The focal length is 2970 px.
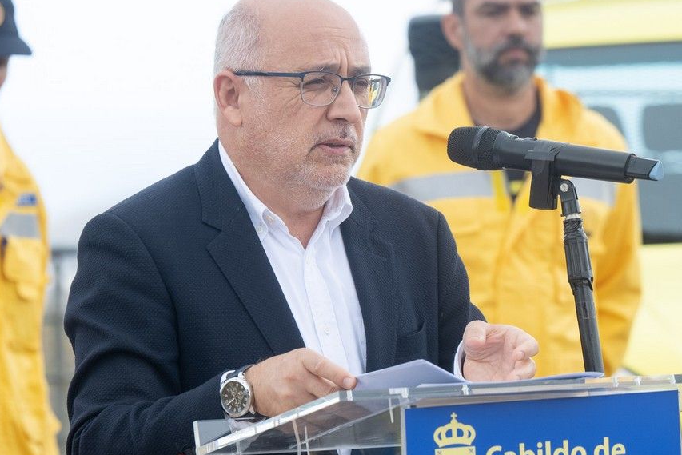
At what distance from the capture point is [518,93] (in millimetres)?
9475

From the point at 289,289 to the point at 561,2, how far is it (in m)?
6.07

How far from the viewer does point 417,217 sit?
630 centimetres

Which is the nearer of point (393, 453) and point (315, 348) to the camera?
point (393, 453)

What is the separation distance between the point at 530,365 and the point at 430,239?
0.88m

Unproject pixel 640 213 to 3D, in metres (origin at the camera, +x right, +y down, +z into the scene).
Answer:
(1.06, -0.05, 10.47)

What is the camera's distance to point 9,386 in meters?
9.24

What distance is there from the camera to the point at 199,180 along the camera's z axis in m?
5.99

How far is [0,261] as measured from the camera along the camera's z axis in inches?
369

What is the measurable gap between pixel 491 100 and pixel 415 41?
5.32 ft

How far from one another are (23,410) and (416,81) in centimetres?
261

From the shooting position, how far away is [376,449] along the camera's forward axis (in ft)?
15.5

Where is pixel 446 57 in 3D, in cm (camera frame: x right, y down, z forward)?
(40, -64, 1115)

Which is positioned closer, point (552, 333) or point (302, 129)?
point (302, 129)

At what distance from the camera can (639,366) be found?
29.6 feet

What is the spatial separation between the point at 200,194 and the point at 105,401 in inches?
26.5

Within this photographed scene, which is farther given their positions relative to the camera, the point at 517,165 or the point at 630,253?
the point at 630,253

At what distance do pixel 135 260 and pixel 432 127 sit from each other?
390 cm

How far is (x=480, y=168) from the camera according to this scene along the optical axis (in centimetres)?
556

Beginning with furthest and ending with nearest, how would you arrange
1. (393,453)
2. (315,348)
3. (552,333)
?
(552,333) → (315,348) → (393,453)

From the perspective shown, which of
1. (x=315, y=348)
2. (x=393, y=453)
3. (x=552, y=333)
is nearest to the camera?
(x=393, y=453)

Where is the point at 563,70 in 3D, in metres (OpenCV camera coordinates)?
(0.82, -0.58, 10.93)

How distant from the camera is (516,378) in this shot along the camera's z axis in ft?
17.6
